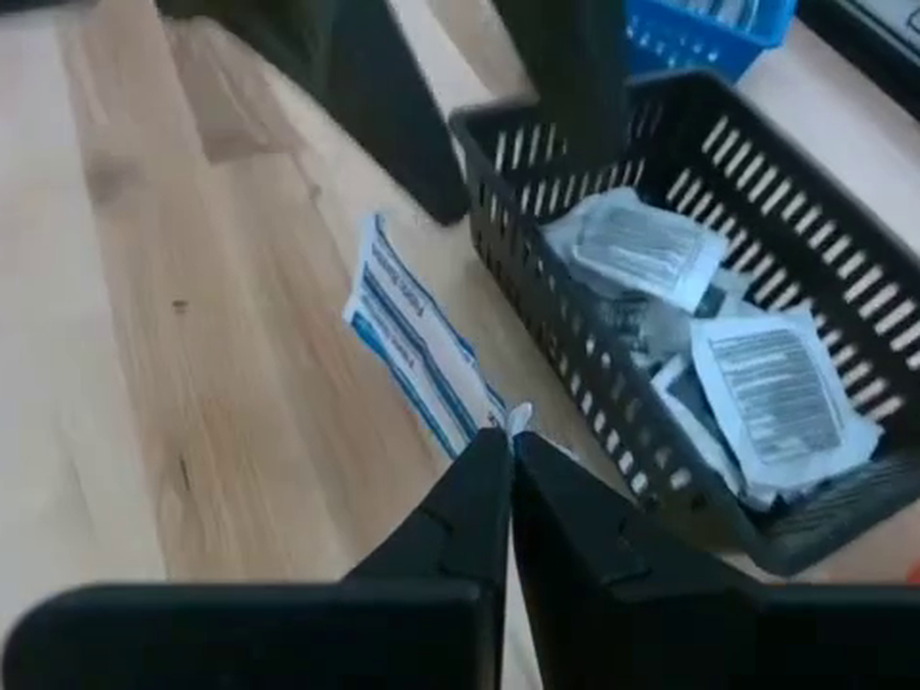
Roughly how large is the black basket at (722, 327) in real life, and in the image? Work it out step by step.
Actual span ~ 15.3 cm
Edge pixels: (484, 108), (909, 500)
Span in the image = sqrt((909 - 484)**2 + (500 - 108)**2) = 578 px
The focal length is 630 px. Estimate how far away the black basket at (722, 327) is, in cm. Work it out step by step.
Distance = focal length * actual span / span in the image = 630 * 15.3 / 578 = 16.7 cm
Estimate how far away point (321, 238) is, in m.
0.226
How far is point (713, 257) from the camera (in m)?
0.212
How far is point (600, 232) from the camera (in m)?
0.220
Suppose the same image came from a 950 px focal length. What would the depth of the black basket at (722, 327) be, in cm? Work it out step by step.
Distance = focal length * actual span / span in the image = 950 * 15.3 / 578 = 25.1 cm
